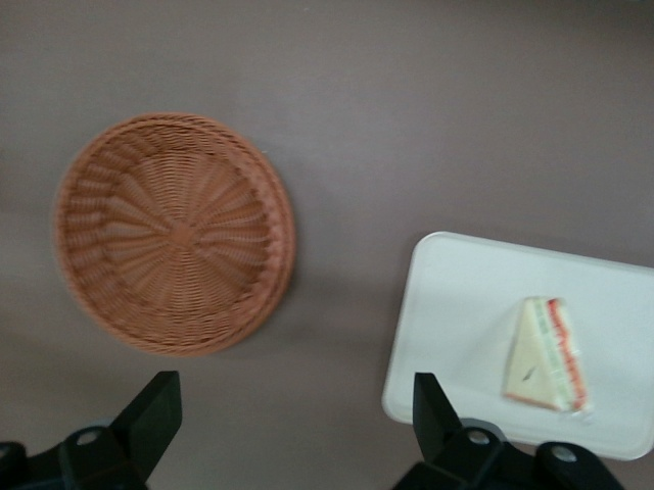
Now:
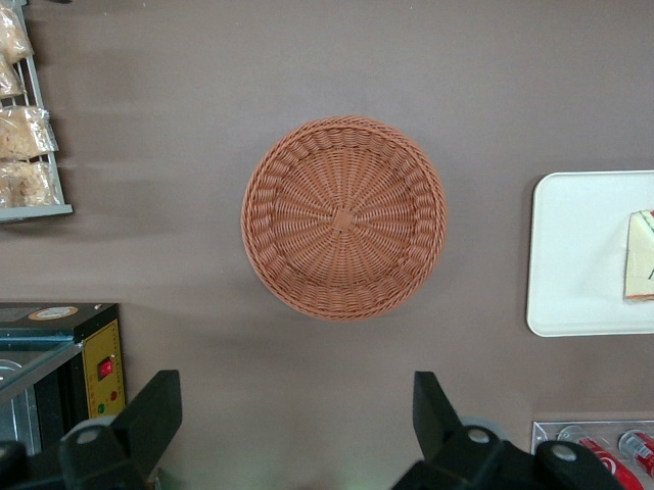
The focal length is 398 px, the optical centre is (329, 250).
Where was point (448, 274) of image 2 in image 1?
[300, 323]
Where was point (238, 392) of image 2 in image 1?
[36, 409]
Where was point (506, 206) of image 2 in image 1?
[380, 259]
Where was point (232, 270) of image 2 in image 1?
[53, 266]
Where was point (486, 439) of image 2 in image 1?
on the gripper
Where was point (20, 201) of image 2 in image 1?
out of view
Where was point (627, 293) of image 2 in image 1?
[506, 390]
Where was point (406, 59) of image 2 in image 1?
[290, 67]
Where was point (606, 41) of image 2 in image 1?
[523, 94]
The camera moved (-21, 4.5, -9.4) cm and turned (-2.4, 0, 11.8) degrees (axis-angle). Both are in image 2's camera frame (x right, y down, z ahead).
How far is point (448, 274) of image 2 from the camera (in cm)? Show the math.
Match in image 1: (300, 323)
Lens distortion: small
Corrected for the turn = (300, 323) rotated by (2.4, 0, -11.8) degrees = (314, 310)
Shift in x = 314 - 448 = -134 px
Pixels from centre = 314 - 329 = -15 px
Depth = (focal length * move right - pixels from centre * move ahead) / shift = (398 * (-21) - (-15) * (-9.4)) / (-134) = (-8358 - 141) / (-134) = -8499 / (-134) = 63.4 cm
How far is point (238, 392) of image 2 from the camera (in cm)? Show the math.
Match in image 1: (36, 409)
Lens distortion: small
Corrected for the turn = (36, 409) rotated by (2.4, 0, -11.8) degrees = (78, 445)
Shift in x = 78 - 238 = -160 px
Pixels from centre = 78 - 329 = -251 px
Depth = (focal length * move right - pixels from centre * move ahead) / shift = (398 * (-21) - (-251) * (-9.4)) / (-160) = (-8358 - 2359.4) / (-160) = -10717.4 / (-160) = 67.0 cm
